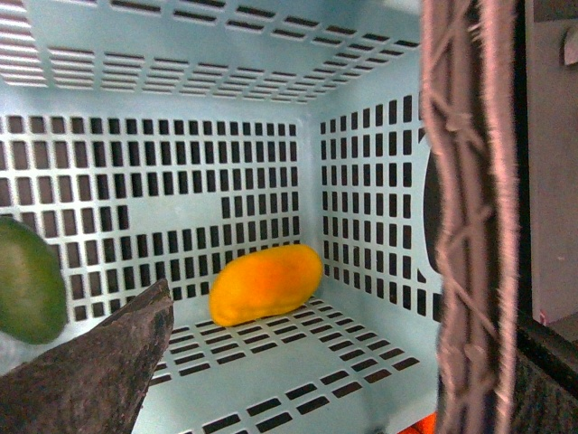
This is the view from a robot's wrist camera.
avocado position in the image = (28, 280)
